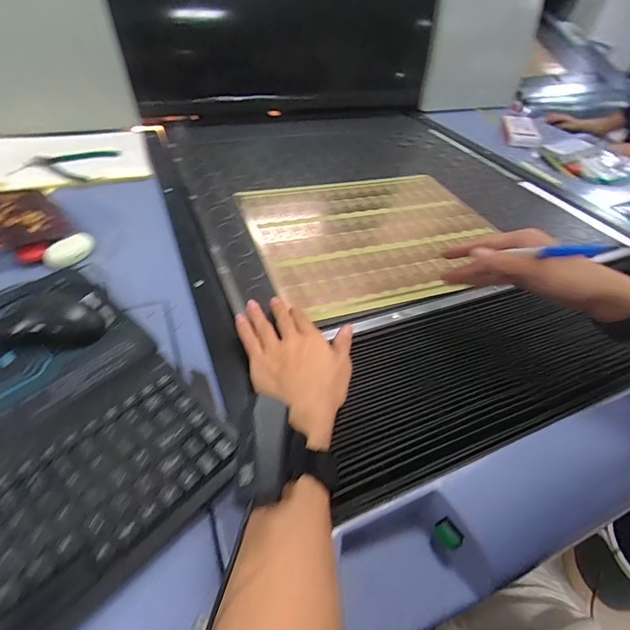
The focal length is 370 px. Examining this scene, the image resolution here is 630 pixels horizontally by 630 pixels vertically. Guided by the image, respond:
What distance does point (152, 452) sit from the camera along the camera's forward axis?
0.30 meters

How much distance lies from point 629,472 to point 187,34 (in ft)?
6.06

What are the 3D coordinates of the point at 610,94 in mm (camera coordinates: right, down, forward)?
(1614, -1202, 1997)

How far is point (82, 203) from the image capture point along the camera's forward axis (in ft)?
1.94

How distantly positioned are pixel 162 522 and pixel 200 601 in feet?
0.19

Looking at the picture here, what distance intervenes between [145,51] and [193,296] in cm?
168.1

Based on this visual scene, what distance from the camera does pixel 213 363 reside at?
39.5cm

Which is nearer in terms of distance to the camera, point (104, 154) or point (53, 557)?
point (53, 557)

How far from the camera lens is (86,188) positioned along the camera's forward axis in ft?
2.04

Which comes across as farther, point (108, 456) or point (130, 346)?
point (130, 346)

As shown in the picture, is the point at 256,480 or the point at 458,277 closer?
the point at 256,480

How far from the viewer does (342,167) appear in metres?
0.80

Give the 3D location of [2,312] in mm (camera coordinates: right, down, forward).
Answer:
(-342, -3, 401)

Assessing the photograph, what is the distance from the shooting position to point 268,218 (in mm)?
609

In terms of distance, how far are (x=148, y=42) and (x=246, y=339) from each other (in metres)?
1.71

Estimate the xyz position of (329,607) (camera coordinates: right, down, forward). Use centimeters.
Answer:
(0.9, 17.4, 21.7)

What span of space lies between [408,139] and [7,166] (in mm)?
854

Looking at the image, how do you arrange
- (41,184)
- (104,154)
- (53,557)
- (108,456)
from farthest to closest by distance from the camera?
(104,154), (41,184), (108,456), (53,557)

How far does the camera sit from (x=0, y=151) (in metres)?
0.67

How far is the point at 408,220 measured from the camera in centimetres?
64.0

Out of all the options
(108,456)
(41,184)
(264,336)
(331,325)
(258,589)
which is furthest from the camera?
(41,184)

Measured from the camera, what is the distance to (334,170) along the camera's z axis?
0.80 meters

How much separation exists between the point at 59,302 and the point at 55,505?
237mm
